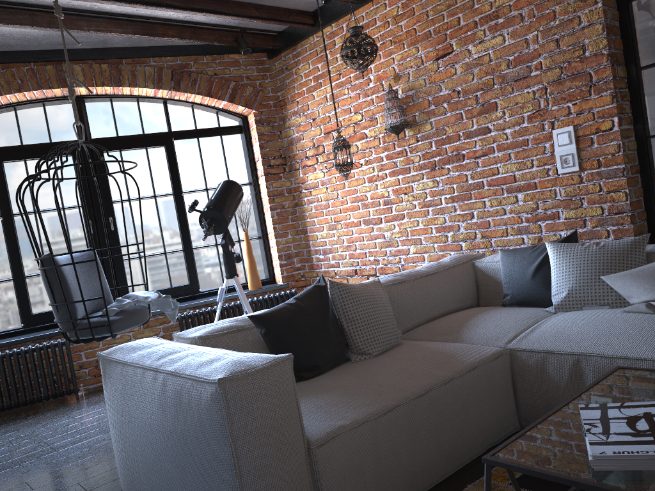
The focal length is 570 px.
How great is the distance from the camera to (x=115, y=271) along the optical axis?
495 centimetres

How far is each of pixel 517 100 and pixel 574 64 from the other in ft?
1.25

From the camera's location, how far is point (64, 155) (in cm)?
480

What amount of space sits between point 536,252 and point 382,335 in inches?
41.5

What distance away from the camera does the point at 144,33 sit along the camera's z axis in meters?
4.23

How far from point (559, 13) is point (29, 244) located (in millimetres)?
40889

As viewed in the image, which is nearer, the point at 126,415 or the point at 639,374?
the point at 639,374

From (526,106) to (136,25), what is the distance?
2.84 m

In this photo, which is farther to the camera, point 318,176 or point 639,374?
point 318,176

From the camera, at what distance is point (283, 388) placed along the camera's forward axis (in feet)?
5.44

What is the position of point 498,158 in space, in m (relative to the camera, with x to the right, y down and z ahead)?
(1.09, -0.57, 3.61)

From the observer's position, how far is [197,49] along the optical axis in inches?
195

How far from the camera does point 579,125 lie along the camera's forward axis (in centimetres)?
319

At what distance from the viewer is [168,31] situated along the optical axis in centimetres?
436

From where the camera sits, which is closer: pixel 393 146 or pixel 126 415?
pixel 126 415

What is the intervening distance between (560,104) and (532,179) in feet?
1.51

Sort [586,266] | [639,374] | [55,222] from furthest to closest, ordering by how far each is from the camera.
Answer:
1. [55,222]
2. [586,266]
3. [639,374]

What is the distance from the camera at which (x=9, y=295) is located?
37373 mm

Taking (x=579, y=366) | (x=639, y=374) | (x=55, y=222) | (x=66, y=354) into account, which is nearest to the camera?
(x=639, y=374)

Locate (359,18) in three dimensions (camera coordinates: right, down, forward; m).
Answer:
(0.25, -1.75, 4.31)

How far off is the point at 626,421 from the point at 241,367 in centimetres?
101

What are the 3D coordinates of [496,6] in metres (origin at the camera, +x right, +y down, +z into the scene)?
(1.03, -1.48, 3.46)

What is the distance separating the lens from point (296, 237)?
530cm
